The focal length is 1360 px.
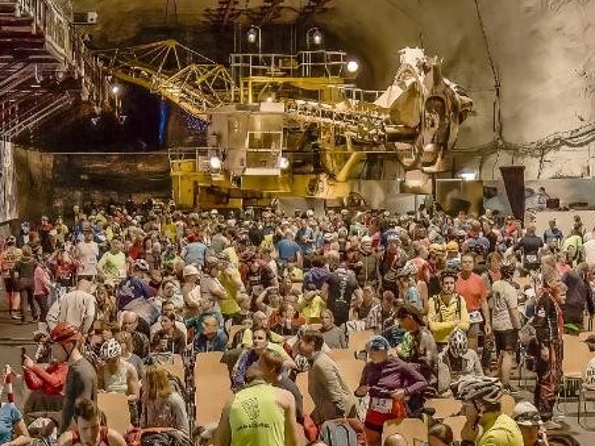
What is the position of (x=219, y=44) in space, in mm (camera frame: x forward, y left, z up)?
(57695, 3337, 7640)

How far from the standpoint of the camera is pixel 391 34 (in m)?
48.4

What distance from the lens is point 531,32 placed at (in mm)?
34106

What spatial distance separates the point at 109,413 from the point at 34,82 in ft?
90.0

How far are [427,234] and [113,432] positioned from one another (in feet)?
64.1

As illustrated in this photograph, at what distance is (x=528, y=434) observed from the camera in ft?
27.4

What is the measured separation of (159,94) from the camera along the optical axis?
176ft

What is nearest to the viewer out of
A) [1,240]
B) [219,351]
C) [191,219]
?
[219,351]

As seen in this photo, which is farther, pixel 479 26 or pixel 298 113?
pixel 298 113

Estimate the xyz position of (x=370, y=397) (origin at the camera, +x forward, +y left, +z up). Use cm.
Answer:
(1086, -57, -138)

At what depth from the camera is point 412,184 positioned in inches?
1560

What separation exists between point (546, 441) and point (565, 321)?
9.38 meters

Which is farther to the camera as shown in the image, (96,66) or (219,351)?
(96,66)

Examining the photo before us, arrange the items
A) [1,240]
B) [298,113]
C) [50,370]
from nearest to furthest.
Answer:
[50,370]
[1,240]
[298,113]

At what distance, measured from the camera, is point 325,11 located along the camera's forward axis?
172 ft

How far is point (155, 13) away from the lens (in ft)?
173

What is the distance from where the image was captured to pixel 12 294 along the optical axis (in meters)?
24.9

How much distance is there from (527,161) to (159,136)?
86.8 feet

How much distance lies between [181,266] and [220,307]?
1864 mm

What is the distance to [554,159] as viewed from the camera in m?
33.9

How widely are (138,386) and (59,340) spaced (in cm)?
113

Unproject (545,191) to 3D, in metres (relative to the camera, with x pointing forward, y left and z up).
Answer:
(31.24, -5.64, 0.73)

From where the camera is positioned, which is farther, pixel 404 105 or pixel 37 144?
pixel 37 144
